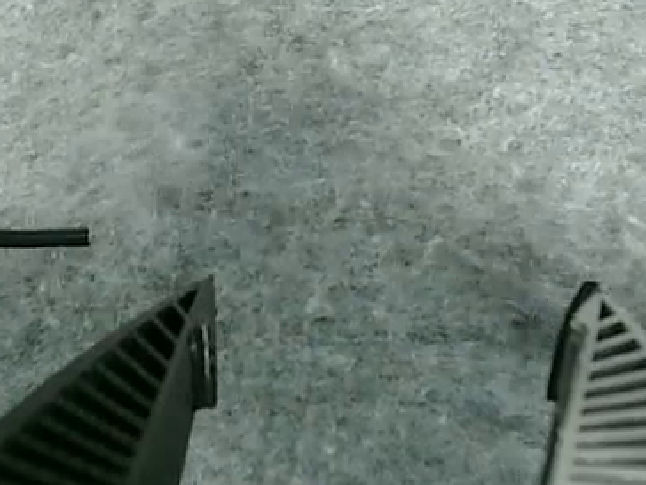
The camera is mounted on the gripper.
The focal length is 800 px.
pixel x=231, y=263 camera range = 0.212 m
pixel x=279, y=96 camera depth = 0.233 m
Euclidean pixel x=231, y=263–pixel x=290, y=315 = 0.021 m
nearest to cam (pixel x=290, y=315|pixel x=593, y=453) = pixel x=593, y=453
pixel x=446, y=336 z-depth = 0.206 m
